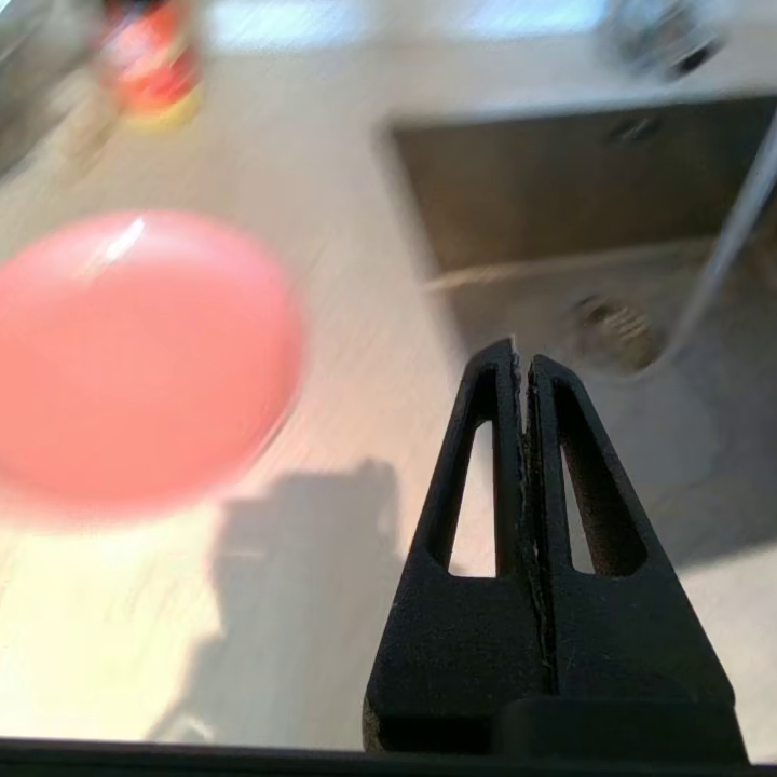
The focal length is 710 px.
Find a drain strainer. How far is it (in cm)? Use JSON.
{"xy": [621, 341], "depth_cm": 74.7}
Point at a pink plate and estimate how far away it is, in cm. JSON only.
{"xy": [107, 376], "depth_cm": 40.9}
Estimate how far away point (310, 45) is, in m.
0.600
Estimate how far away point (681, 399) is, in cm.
71.3
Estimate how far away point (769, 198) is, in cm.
79.6
